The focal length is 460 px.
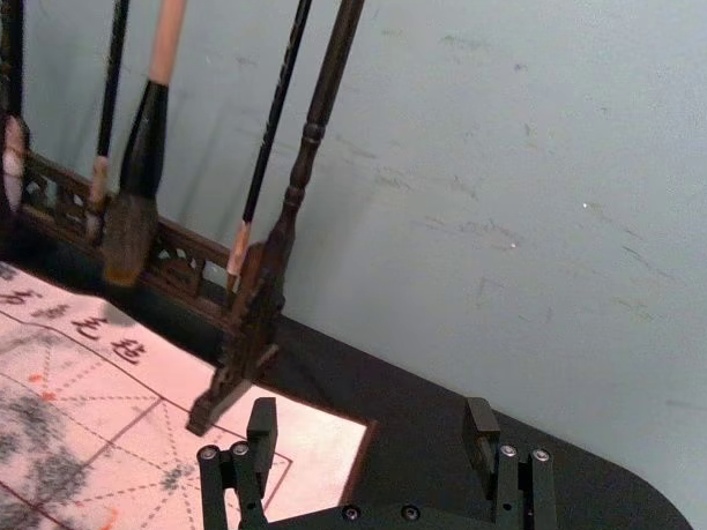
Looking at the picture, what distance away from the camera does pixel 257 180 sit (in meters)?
0.27

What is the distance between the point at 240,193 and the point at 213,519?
35.4 centimetres

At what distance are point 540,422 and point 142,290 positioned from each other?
387 mm

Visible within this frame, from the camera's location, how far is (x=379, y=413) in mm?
366

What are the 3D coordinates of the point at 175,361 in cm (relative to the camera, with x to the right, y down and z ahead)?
(-13.6, 7.4, 34.4)

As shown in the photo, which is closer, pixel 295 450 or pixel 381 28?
pixel 295 450

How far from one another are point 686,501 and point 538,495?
0.41 meters

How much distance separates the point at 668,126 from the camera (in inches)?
13.12

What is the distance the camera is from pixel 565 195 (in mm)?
364

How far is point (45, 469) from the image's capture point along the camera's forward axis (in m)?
0.24

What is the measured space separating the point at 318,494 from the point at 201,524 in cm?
7.1

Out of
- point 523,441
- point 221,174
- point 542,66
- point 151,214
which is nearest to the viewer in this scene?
point 151,214

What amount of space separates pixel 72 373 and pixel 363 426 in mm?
204

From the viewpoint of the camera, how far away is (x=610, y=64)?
0.33 meters

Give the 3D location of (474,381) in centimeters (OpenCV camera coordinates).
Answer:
(11.4, 11.0, 42.8)

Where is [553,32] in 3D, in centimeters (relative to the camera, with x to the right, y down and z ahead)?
(14.7, -17.1, 33.4)

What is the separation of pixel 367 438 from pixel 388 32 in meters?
0.31

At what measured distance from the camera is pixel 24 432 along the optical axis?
0.825 feet

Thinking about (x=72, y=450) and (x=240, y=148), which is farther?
(x=240, y=148)

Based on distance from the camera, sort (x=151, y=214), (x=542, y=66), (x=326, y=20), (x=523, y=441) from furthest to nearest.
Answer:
(x=523, y=441)
(x=326, y=20)
(x=542, y=66)
(x=151, y=214)

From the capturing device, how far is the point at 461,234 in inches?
15.48

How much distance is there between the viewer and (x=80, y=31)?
43.1 cm

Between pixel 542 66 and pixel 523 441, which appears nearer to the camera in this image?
pixel 542 66
